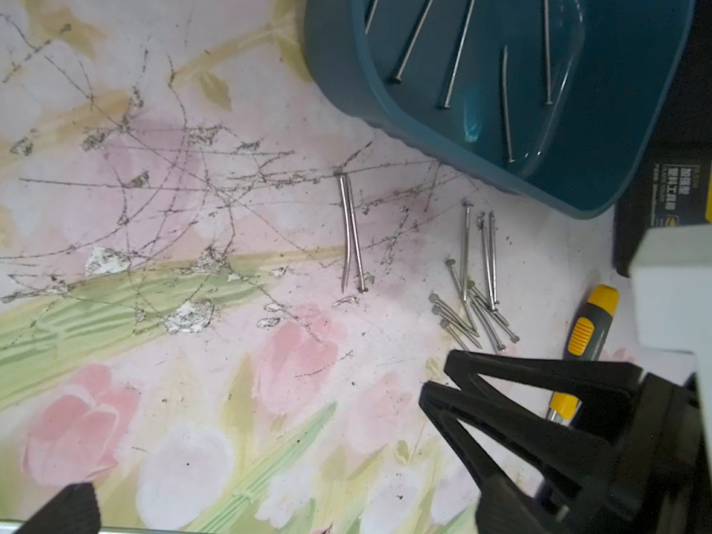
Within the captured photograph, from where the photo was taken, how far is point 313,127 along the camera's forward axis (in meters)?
0.233

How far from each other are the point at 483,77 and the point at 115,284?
0.265 metres

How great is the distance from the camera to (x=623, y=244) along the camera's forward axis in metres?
0.450

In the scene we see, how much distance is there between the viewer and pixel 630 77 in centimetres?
31.5

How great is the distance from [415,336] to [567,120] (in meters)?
0.189

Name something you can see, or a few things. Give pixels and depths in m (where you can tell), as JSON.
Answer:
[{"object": "storage box", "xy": [418, 117]}, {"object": "scratched desktop", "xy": [92, 237], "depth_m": 0.176}, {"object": "yellow-and-black utility knife", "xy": [590, 330], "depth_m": 0.437}]

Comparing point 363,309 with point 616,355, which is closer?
point 363,309

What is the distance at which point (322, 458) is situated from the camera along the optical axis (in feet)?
0.978

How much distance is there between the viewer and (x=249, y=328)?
23.7 centimetres

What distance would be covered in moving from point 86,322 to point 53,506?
0.133m

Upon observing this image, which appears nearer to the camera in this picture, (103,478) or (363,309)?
(103,478)

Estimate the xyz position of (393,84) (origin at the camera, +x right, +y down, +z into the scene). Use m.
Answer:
(0.020, -0.103, 0.255)

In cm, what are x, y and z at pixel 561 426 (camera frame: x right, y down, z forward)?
(7.8, 5.9, 17.5)

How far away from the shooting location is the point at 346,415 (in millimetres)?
302

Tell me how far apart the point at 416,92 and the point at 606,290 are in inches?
11.44

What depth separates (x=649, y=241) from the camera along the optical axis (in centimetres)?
14.6

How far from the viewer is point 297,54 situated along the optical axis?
21.6 centimetres
